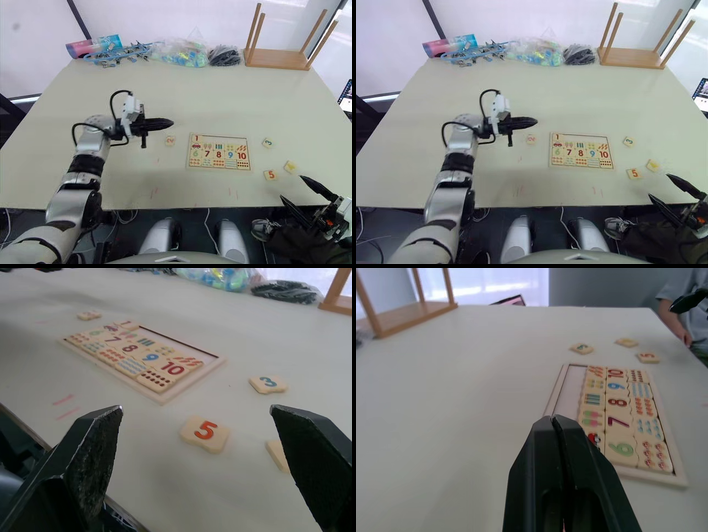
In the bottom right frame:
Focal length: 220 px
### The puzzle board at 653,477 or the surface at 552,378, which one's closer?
The puzzle board at 653,477.

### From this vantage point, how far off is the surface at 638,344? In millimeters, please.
409 millimeters.

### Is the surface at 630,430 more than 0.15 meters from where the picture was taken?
Yes.

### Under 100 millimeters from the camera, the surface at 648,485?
No.

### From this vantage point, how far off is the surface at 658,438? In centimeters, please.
20.5 centimeters.

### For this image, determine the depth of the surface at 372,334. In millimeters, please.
481 millimeters.

